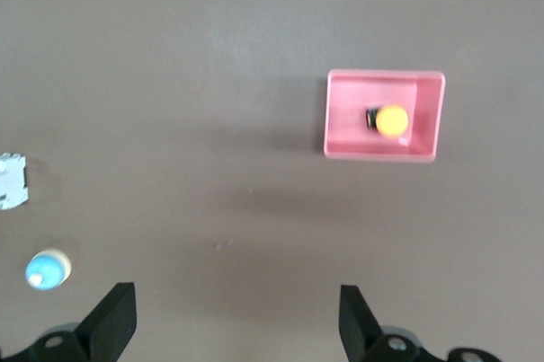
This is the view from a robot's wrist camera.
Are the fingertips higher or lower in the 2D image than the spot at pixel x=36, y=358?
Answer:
Higher
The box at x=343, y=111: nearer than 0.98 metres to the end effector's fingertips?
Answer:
Yes
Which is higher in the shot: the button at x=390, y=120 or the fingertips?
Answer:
The button at x=390, y=120
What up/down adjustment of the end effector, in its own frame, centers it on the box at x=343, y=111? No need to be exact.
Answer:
Up: 0.10 metres
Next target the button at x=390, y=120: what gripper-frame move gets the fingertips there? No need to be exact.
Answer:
Right: 0.17 metres, then up: 0.09 metres, then forward: 0.28 metres
